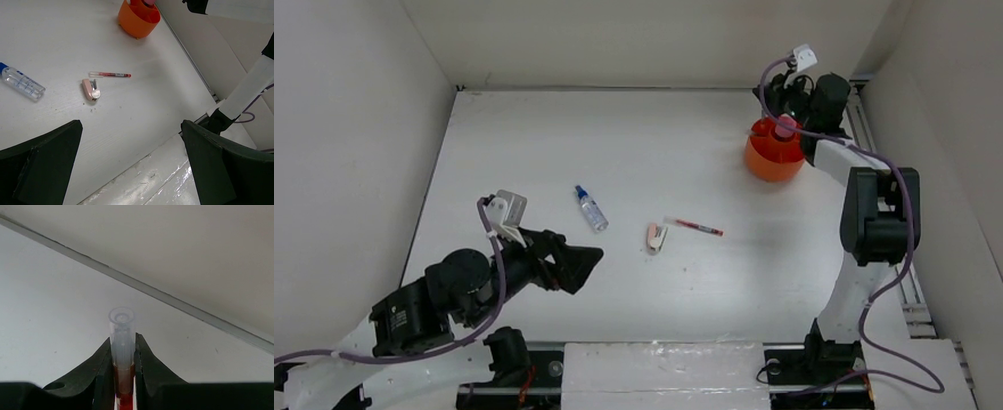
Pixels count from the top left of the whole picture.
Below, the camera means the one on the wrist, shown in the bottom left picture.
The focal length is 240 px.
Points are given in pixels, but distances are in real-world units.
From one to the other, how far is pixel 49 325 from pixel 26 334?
36mm

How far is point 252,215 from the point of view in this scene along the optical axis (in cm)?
24.6

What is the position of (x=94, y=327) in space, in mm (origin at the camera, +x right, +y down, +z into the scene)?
(-65, 31, 365)

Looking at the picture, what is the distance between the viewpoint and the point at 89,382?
0.08 metres

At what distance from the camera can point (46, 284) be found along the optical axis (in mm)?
417

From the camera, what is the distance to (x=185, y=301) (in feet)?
1.32

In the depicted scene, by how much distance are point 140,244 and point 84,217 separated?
111 mm

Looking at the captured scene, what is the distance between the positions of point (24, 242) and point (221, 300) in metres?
0.40

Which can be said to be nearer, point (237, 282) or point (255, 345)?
point (237, 282)

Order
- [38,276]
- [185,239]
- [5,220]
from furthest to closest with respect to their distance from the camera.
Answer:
[5,220] → [38,276] → [185,239]

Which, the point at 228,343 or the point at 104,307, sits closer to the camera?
the point at 228,343

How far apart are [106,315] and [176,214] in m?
0.18

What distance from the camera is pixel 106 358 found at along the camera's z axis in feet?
0.34

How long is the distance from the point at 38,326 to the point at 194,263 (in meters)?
0.25

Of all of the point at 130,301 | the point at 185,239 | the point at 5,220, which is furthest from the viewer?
the point at 5,220

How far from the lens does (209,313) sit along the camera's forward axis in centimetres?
38.7

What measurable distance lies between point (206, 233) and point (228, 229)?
0.03 metres

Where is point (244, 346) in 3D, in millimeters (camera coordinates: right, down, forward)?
(156, 58, 344)

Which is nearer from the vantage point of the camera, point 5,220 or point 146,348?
point 146,348

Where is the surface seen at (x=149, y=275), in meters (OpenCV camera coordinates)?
(0.022, -0.055, 0.414)

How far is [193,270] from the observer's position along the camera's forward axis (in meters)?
0.35

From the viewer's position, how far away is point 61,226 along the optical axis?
453 millimetres

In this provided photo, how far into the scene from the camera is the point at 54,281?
1.378 ft
